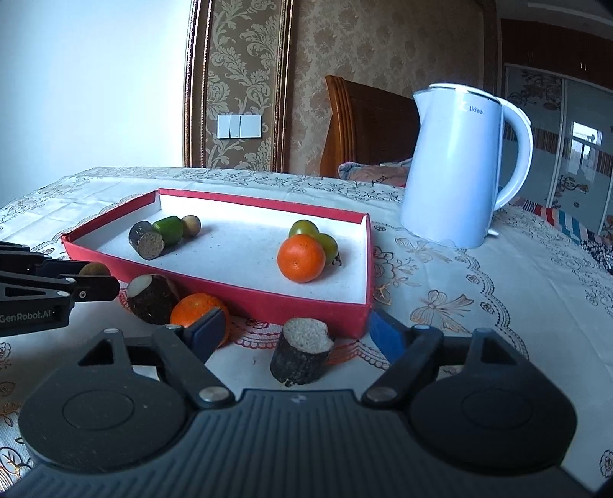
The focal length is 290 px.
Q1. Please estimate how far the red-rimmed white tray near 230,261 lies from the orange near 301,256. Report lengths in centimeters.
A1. Around 8.6 cm.

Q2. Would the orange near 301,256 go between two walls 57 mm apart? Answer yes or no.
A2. Yes.

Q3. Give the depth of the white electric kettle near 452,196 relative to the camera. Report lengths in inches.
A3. 14.0 in or so.

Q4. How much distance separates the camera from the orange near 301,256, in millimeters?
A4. Close to 245 mm.

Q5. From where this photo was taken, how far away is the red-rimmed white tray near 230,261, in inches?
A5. 11.4 in.

